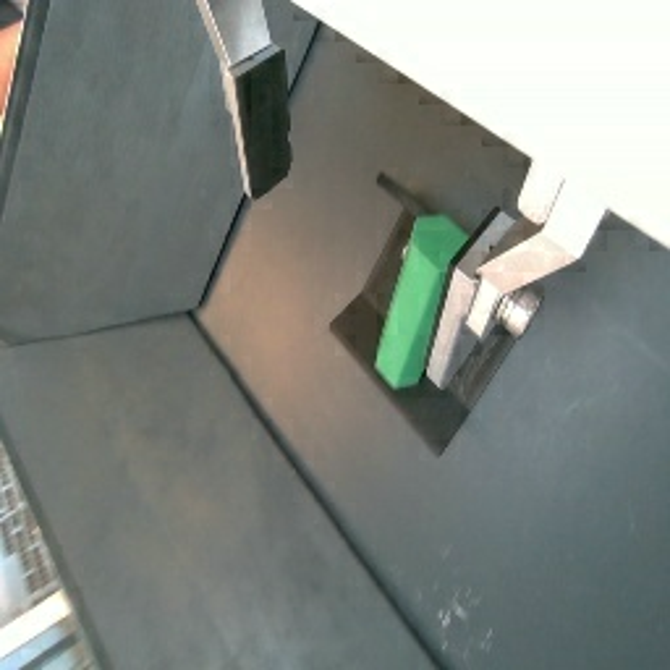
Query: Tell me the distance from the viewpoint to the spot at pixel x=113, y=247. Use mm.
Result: 432 mm
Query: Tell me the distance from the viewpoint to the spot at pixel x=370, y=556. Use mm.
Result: 381 mm
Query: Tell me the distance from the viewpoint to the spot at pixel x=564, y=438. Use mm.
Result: 298 mm
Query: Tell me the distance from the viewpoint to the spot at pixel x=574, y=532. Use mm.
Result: 298 mm
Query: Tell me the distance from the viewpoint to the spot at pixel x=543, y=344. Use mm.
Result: 302 mm
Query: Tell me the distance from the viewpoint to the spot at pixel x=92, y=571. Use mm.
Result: 367 mm
